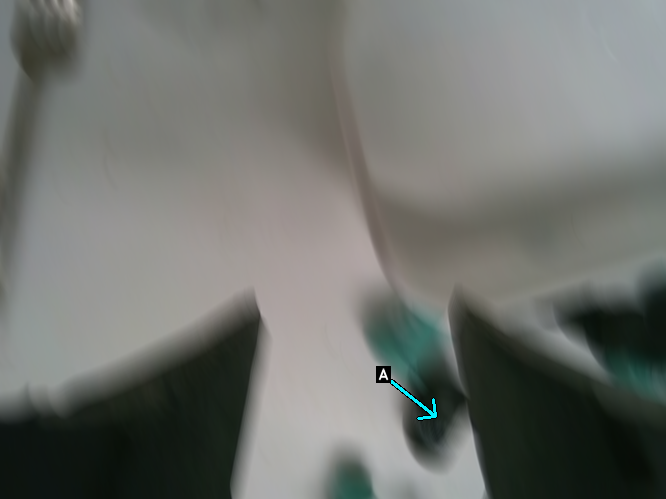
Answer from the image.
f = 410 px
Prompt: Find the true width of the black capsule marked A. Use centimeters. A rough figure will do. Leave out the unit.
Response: 3

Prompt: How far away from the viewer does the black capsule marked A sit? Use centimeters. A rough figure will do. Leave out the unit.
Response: 22

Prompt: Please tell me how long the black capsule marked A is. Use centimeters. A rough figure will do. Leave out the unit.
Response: 5

